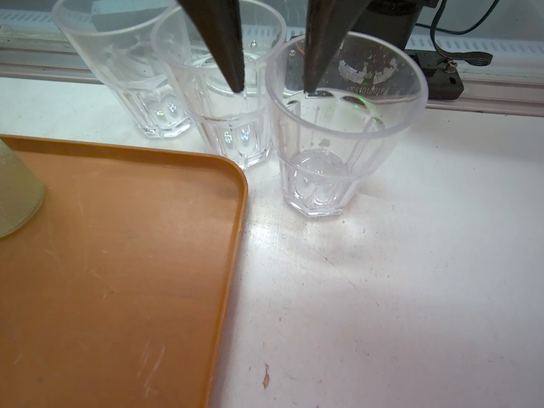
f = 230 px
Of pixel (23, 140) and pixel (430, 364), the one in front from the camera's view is pixel (430, 364).
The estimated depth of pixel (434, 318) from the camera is 146 millimeters.
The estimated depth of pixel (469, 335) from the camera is 141 millimeters.
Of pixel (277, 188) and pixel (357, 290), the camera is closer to pixel (357, 290).
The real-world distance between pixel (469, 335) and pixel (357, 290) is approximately 71 millimeters.
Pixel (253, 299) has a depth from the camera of 152 millimeters.
